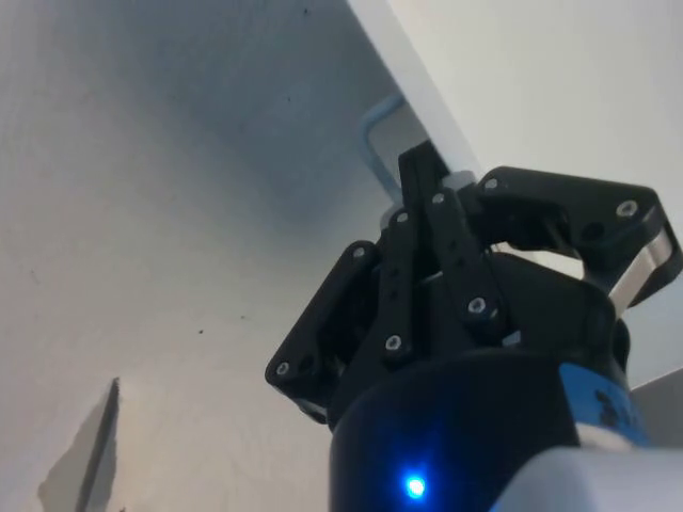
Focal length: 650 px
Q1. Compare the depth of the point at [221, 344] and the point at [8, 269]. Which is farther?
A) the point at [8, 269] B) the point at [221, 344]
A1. B

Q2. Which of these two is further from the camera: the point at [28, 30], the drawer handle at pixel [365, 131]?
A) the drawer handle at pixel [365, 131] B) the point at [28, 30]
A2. A

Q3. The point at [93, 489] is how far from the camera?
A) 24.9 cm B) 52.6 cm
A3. B

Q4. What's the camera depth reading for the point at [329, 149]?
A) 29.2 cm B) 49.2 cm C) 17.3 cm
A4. B

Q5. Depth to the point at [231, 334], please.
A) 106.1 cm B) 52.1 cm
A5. B

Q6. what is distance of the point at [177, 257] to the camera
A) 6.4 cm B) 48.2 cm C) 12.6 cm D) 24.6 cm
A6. B

